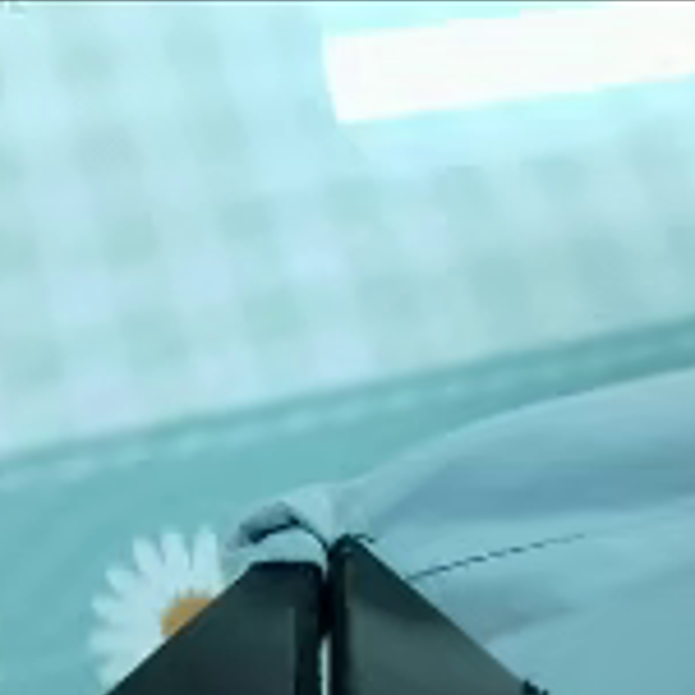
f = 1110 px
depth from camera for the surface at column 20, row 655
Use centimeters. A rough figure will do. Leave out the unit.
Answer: 60
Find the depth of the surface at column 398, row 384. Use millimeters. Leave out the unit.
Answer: 713
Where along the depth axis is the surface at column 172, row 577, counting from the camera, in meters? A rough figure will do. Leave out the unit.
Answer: 0.63
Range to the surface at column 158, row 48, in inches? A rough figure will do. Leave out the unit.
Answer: 32
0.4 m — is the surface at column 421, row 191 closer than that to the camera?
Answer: no
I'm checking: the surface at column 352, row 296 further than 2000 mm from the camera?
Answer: no
